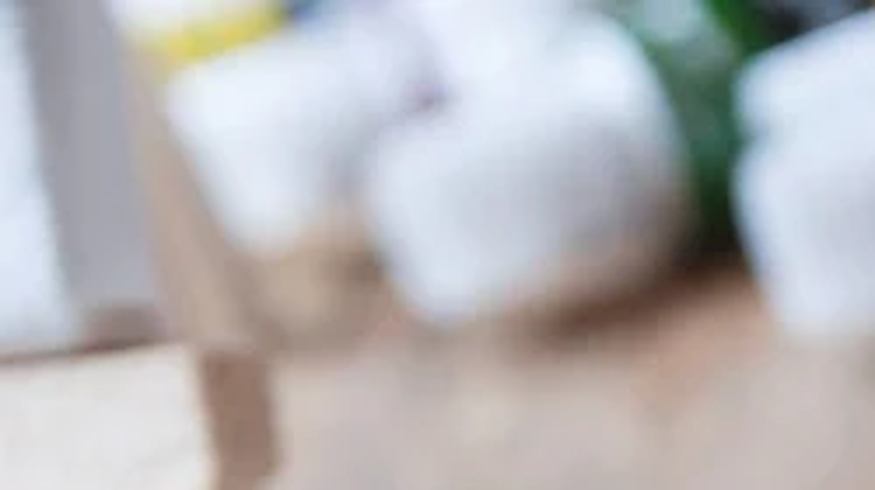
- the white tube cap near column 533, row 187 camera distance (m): 0.260
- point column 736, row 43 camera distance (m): 0.266
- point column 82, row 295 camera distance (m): 0.190
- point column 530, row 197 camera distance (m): 0.260
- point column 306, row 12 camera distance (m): 0.299
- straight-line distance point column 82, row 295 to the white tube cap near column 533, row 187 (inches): 3.0
